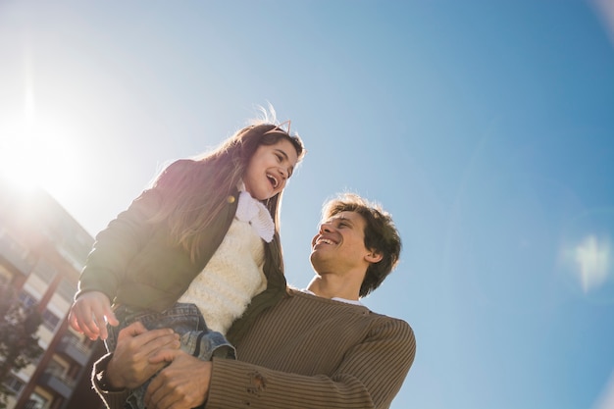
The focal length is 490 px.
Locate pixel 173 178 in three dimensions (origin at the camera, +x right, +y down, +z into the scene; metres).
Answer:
(-0.79, -0.15, 2.91)

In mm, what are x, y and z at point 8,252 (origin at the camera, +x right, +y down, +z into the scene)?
(-17200, 2768, 28391)

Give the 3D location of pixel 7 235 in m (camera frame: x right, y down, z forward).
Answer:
(-17.68, 1.85, 29.09)

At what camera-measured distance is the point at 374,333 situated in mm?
2812

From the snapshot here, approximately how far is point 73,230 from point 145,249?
3580 centimetres

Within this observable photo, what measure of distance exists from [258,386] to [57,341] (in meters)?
34.3

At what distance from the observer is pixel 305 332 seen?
2.93 meters

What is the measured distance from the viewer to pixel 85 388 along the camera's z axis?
104ft

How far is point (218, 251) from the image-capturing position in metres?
2.62

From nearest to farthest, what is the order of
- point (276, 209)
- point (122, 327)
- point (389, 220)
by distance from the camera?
point (122, 327), point (276, 209), point (389, 220)

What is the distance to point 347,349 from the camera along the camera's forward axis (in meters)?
2.72

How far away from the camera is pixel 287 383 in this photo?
2.07 meters

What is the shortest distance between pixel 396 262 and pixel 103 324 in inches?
121

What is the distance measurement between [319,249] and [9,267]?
30243mm

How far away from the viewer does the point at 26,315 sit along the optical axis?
76.3 ft

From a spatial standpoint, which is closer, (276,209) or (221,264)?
(221,264)

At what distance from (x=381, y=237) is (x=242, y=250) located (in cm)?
189

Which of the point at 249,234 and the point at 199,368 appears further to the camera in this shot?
the point at 249,234

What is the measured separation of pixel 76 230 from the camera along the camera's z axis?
34969 millimetres

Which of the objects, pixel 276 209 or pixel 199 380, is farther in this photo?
pixel 276 209

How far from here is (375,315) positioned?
3.09m

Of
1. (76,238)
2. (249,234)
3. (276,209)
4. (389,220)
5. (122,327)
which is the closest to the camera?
(122,327)

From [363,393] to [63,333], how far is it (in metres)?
34.5
